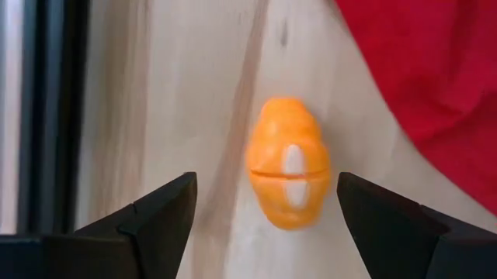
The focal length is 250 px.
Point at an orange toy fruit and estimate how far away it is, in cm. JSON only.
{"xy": [287, 158], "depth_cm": 11.6}
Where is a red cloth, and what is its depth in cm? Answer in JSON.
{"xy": [427, 39], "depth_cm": 12.6}
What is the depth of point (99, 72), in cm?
14.2
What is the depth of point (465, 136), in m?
0.145
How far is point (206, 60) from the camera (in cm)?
14.2
